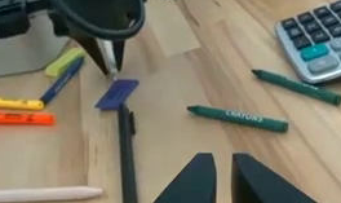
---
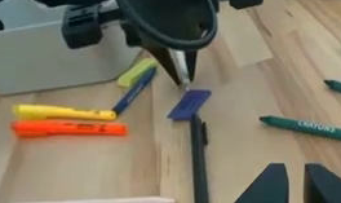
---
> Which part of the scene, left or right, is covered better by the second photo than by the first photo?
left
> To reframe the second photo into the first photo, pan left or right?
right
